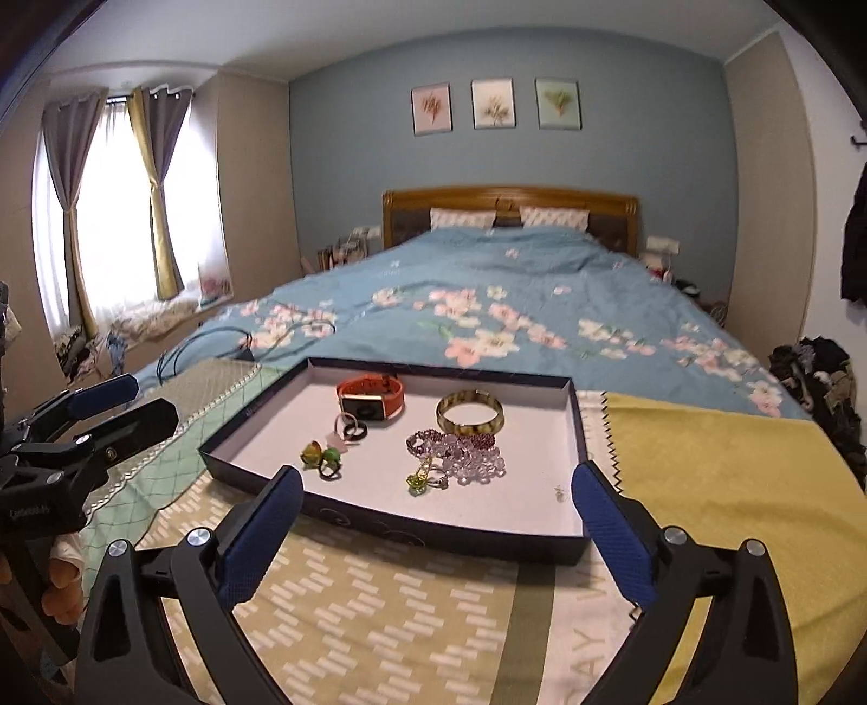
Teleop here, how wide is the orange watch so I can set the jaws?
A: 2.5 inches B: 1.6 inches
Answer:
A
camera to the orange watch distance pls
A: 11.8 inches B: 16.8 inches
Answer:
A
